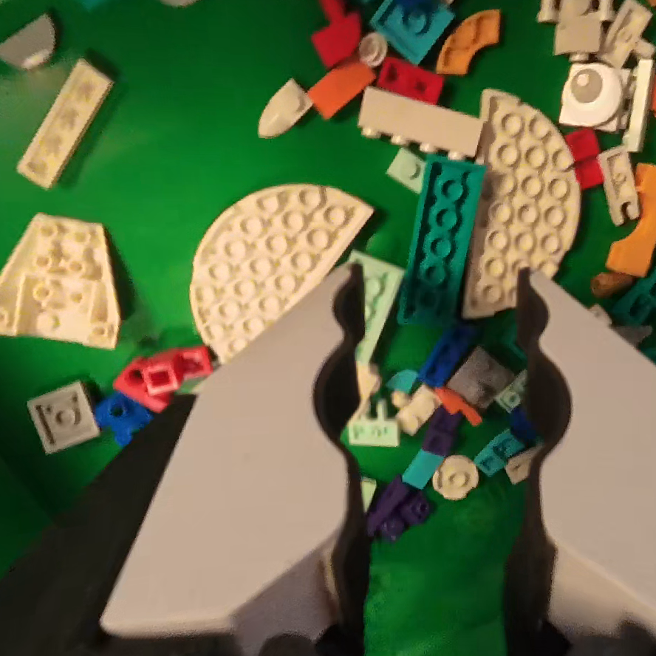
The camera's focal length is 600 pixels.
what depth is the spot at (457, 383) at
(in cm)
18.3
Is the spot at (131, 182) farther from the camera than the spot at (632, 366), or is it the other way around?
spot at (131, 182)
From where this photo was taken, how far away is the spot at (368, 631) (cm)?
18.1
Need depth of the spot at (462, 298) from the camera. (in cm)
17.6
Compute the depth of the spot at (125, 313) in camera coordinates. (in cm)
18.5
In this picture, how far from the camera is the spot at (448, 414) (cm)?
18.5
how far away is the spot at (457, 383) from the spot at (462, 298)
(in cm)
2.7
